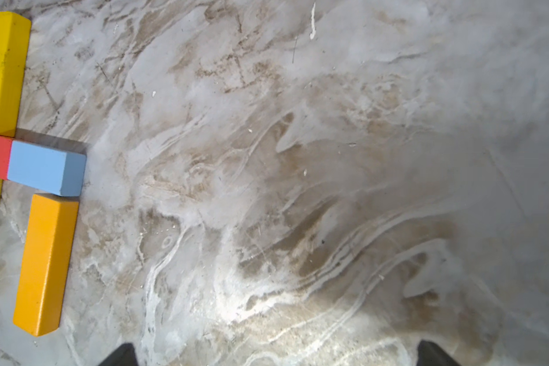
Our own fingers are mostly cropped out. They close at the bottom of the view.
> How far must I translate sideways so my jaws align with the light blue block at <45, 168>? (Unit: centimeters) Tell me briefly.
That's 16.5cm left.
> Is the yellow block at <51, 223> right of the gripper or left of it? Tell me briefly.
Left.
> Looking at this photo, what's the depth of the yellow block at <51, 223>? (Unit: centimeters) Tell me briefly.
The depth is 20.4cm.
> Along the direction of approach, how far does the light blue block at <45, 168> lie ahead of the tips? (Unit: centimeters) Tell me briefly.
About 12.8cm, forward only.
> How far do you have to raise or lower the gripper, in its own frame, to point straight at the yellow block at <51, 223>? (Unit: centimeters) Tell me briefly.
It's 2.2cm down.
